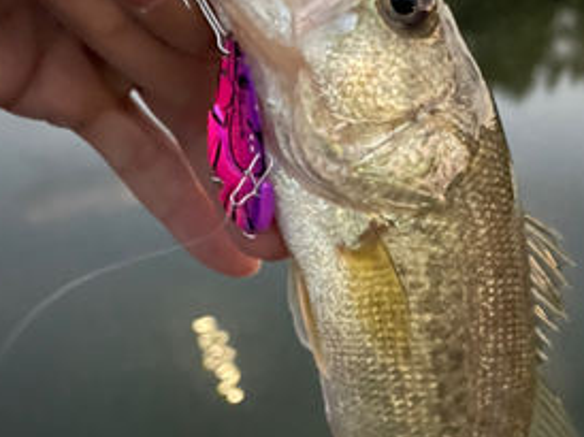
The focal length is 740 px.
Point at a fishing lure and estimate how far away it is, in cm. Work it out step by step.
Position in the image: (239, 146)
Edge pixels: (226, 39), (250, 235)
Span in the image = √((250 - 226)² + (235 - 39)²) = 197 px
True span ≈ 5.3 cm
Distance from the camera = focal length × true span / span in the image = 740 × 5.3 / 197 = 19.9 cm
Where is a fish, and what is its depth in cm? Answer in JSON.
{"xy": [408, 276], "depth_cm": 20.5}
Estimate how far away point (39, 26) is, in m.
0.27
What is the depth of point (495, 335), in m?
0.21
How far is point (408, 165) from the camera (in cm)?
20.2
